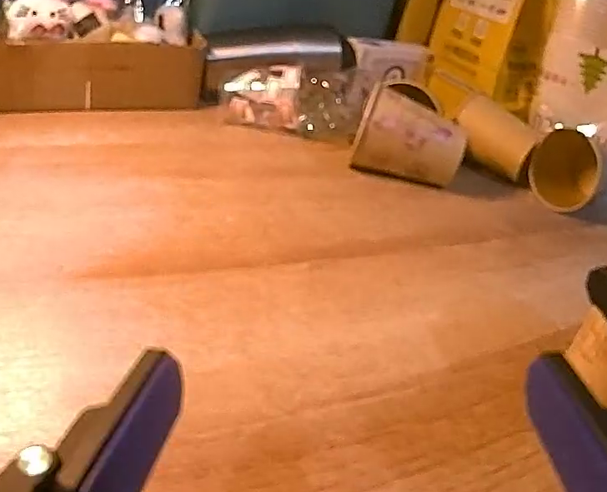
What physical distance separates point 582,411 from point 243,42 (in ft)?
1.647

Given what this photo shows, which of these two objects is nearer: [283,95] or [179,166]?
[179,166]

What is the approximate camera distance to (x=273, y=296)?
258 mm

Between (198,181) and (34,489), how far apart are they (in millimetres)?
299

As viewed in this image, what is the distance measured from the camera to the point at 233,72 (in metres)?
0.487

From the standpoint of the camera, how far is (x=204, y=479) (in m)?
0.162

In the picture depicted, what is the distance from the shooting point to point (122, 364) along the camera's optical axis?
0.200 meters

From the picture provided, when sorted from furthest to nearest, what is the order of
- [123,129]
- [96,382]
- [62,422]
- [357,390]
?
[123,129] > [357,390] > [96,382] > [62,422]

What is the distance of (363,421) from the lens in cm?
19.7

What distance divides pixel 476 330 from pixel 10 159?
0.338 m

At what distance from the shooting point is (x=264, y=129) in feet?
1.512

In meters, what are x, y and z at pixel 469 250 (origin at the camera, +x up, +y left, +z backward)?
(-0.003, -0.111, -0.333)

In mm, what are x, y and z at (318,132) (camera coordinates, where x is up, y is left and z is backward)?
(102, -13, -454)

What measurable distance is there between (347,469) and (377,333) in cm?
8.4

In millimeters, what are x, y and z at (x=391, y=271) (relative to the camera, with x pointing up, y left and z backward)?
(-15, -51, -296)

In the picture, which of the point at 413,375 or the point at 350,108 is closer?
the point at 413,375

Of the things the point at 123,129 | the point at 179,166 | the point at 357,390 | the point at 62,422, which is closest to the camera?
the point at 62,422

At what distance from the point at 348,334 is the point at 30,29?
1.223ft

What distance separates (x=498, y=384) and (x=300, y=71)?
322 millimetres

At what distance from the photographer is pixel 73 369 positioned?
0.192 metres

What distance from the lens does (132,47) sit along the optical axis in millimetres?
427

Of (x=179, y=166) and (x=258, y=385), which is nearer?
(x=258, y=385)

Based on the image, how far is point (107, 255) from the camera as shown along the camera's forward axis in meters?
0.261
